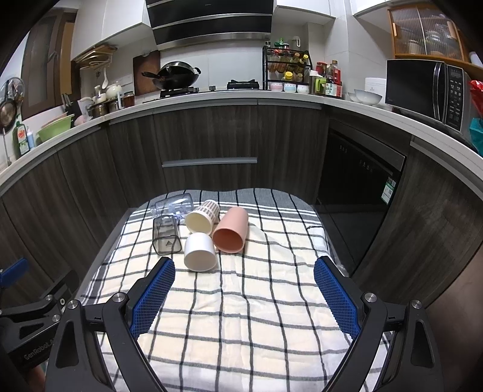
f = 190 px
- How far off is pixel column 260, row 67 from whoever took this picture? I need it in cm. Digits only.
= 118.6
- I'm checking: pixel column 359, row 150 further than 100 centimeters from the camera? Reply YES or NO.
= NO
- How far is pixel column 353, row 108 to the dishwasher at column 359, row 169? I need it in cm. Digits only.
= 25.8
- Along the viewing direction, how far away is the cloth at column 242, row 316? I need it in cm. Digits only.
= 29.9
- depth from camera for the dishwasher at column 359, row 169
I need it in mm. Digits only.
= 659
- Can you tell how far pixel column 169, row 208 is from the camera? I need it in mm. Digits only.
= 486
